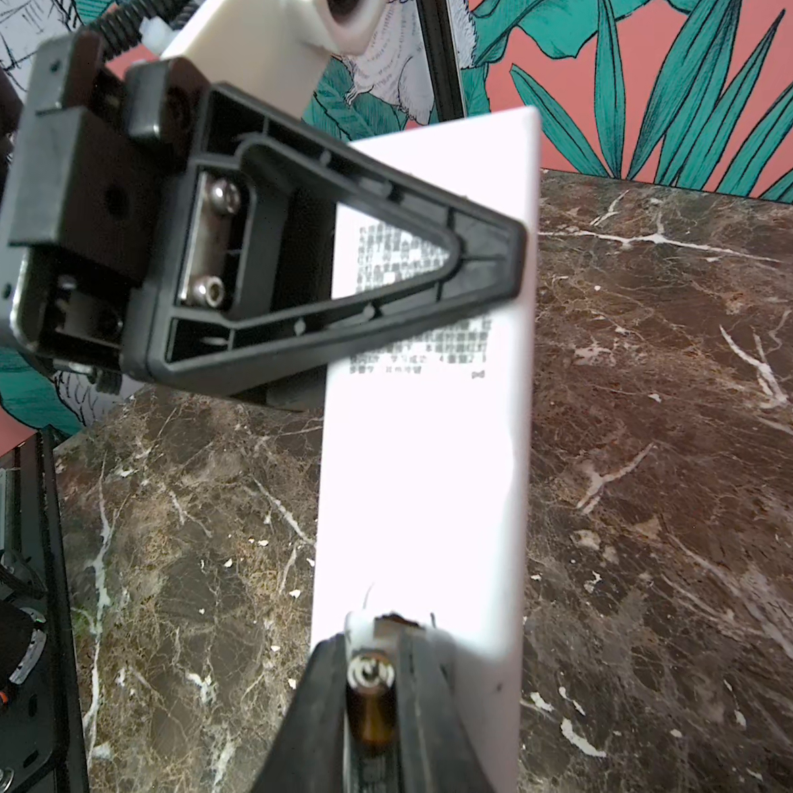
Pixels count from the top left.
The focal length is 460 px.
finger-to-battery @ (370, 719) gap: 1.8 cm
